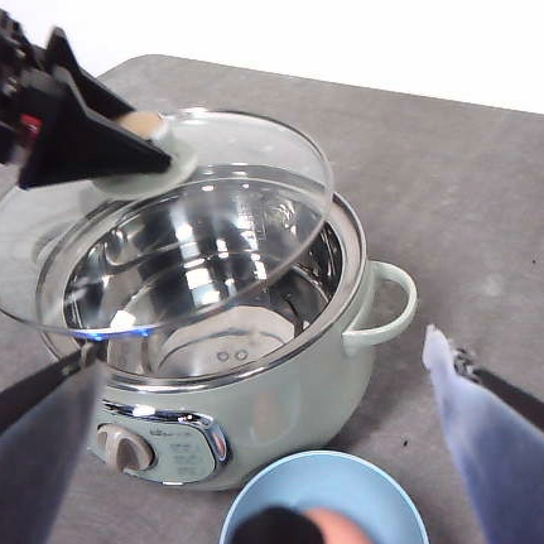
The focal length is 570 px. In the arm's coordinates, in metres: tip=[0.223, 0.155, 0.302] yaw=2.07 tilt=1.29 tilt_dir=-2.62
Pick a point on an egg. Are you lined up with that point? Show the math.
Egg: pixel (341, 532)
Going straight down, the gripper lands: below the picture
Offset right in the picture ≈ 0.027 m
Offset up in the picture ≈ 0.092 m
Picture right, in the arm's axes = (cos(yaw), sin(yaw)) = (cos(2.07), sin(2.07)) = (-0.479, 0.878)
Picture up, in the arm's axes = (-sin(yaw), cos(yaw)) = (-0.878, -0.479)
Move = offset right × picture right + offset up × picture up = 0.027 × (-0.479, 0.878) + 0.092 × (-0.878, -0.479) = (-0.094, -0.020) m
Target = tip + move = (0.223, 0.155) + (-0.094, -0.020) = (0.129, 0.135) m
Length of the move = √((-0.094)² + (-0.020)²) = 0.096 m
Lined up (within 0.02 m)? 0.096 ≥ 0.02, so no
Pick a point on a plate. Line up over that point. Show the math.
Plate: pixel (385, 499)
Going straight down, the gripper lands: below the picture
Offset right in the picture ≈ 0.056 m
Offset up in the picture ≈ 0.099 m
Picture right, in the arm's axes = (cos(yaw), sin(yaw)) = (cos(2.07), sin(2.07)) = (-0.479, 0.878)
Picture up, in the arm's axes = (-sin(yaw), cos(yaw)) = (-0.878, -0.479)
Move = offset right × picture right + offset up × picture up = 0.056 × (-0.479, 0.878) + 0.099 × (-0.878, -0.479) = (-0.114, 0.002) m
Target = tip + move = (0.223, 0.155) + (-0.114, 0.002) = (0.109, 0.157) m
Length of the move = √((-0.114)² + 0.002²) = 0.114 m
Lined up before moving (within 0.02 m)? 0.114 ≥ 0.02, so no
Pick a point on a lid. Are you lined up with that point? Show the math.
Lid: pixel (159, 220)
Going straight down, the gripper lands: below the picture
Offset right in the picture ≈ -0.104 m
Offset up in the picture ≈ 0.302 m
Picture right, in the arm's axes = (cos(yaw), sin(yaw)) = (cos(2.07), sin(2.07)) = (-0.479, 0.878)
Picture up, in the arm's axes = (-sin(yaw), cos(yaw)) = (-0.878, -0.479)
Move = offset right × picture right + offset up × picture up = -0.104 × (-0.479, 0.878) + 0.302 × (-0.878, -0.479) = (-0.215, -0.236) m
Target = tip + move = (0.223, 0.155) + (-0.215, -0.236) = (0.008, -0.081) m
Length of the move = √((-0.215)² + (-0.236)²) = 0.319 m
Lined up (within 0.02 m)? 0.319 ≥ 0.02, so no
